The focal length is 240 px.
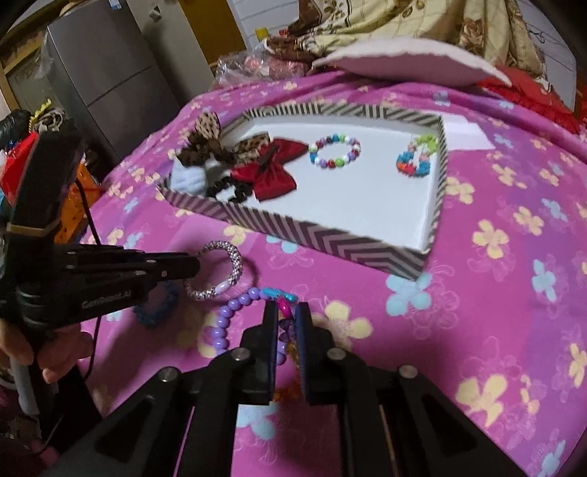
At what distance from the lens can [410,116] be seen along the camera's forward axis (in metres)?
0.252

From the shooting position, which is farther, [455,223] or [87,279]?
[455,223]

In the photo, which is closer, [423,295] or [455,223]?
[423,295]

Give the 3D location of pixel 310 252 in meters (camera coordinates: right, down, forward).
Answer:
(0.014, 0.012, 0.195)

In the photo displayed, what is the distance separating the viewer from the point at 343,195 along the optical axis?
0.226m

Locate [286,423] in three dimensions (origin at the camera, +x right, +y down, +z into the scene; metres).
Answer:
(-0.003, 0.116, 0.113)

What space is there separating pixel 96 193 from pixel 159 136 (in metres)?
0.277

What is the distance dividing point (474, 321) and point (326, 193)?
181 millimetres

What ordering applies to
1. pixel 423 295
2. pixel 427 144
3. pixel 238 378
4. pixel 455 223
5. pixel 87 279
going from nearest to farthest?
pixel 238 378 < pixel 87 279 < pixel 423 295 < pixel 455 223 < pixel 427 144

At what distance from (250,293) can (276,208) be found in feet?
0.319

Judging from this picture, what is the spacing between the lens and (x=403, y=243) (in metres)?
0.175

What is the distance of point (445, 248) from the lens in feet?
0.533

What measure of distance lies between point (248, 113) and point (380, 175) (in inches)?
11.27

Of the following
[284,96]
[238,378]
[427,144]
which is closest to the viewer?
[238,378]

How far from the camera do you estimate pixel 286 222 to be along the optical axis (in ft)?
0.583

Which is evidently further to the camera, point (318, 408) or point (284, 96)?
point (284, 96)

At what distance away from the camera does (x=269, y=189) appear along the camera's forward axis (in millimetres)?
242

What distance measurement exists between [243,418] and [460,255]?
20.4 centimetres

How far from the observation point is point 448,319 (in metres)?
0.128

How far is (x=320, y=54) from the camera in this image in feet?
2.187

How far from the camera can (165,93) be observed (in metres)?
1.136

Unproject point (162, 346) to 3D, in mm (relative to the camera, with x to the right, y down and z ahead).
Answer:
(-116, 96, 168)

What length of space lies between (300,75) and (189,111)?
414mm
